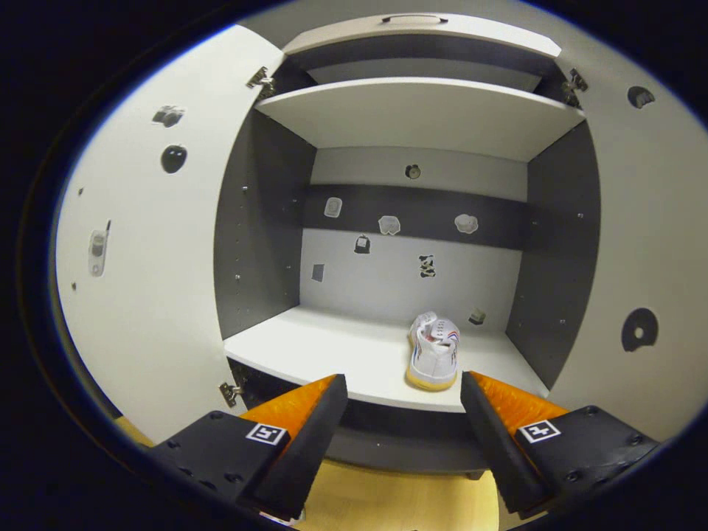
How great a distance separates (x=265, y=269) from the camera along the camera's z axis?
441mm

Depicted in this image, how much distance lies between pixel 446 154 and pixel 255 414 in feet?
1.819

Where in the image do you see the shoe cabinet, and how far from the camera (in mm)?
(415, 118), 319 mm

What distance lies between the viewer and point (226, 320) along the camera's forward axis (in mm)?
338

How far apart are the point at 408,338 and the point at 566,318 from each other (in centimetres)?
27.7

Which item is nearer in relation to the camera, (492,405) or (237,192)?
(492,405)

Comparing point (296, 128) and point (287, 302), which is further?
point (287, 302)

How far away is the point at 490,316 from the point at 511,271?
0.393ft

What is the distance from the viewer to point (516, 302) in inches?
15.24

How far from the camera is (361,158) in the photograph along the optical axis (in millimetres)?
497

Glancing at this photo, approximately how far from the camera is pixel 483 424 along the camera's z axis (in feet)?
0.243

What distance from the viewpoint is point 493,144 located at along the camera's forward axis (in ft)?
1.119

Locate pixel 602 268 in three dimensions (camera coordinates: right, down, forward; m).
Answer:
(0.225, 0.001, 0.123)

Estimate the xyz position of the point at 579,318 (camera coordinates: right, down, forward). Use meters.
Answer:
(0.246, 0.069, 0.165)

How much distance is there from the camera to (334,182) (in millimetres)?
524

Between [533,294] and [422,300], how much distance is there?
0.761ft

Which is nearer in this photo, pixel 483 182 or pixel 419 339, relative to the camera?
pixel 419 339

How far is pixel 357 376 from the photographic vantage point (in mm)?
278
